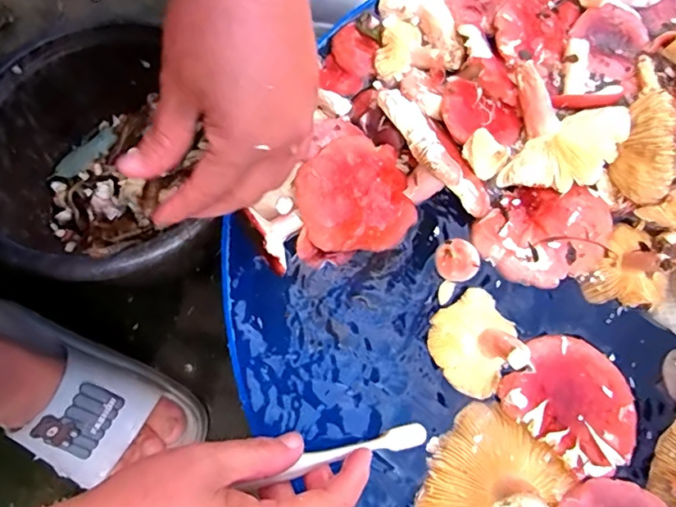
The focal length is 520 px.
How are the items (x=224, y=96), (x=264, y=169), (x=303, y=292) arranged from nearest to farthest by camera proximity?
(x=224, y=96), (x=264, y=169), (x=303, y=292)

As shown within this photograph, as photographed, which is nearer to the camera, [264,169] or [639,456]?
[264,169]

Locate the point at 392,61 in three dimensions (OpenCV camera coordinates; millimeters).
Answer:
(45, -156, 424)

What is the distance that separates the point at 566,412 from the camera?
13.36 inches

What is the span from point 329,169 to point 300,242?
0.056m

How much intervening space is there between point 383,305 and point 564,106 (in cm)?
21.5

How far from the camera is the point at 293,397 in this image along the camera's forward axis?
0.340 metres

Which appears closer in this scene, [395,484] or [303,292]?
[395,484]

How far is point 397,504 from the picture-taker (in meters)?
0.324

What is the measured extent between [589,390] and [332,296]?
182 millimetres

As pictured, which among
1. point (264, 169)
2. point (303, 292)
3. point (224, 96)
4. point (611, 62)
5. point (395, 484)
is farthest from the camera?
point (611, 62)

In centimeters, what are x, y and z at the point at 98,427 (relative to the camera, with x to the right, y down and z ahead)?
(-21.4, 15.6, 46.5)

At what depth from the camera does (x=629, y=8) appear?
0.449 metres

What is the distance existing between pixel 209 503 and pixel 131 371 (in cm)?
31.0

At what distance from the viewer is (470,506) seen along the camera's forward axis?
0.319 m

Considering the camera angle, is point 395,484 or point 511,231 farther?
point 511,231

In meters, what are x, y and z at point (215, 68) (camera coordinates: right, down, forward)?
(-0.054, -0.082, 0.231)

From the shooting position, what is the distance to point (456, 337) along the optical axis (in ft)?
1.174

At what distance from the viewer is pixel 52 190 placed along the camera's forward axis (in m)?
0.581

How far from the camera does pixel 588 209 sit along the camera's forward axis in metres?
0.378

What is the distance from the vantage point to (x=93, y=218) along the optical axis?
55.8 centimetres

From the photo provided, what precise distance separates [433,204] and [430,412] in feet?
0.492

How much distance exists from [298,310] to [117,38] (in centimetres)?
36.6
